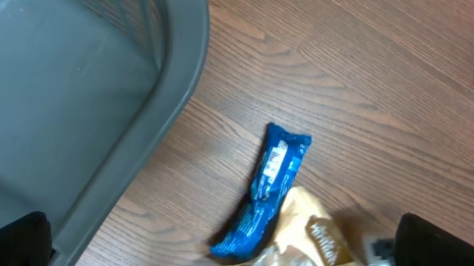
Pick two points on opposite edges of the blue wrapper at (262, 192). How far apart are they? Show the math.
Real size ≈ 18.2 cm
Edges: (232, 257), (290, 133)
Size in the image = √((290 − 232)² + (257 − 133)²) = 137 px
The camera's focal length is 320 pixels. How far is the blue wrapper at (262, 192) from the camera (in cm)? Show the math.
Depth = focal length × real size / size in the image = 320 × 18.2 / 137 = 42.5 cm
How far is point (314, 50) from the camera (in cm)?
43.8
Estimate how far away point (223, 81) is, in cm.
43.0
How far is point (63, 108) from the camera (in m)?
0.405
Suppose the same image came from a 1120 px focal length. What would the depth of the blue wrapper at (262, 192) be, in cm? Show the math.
Depth = focal length × real size / size in the image = 1120 × 18.2 / 137 = 148.8 cm
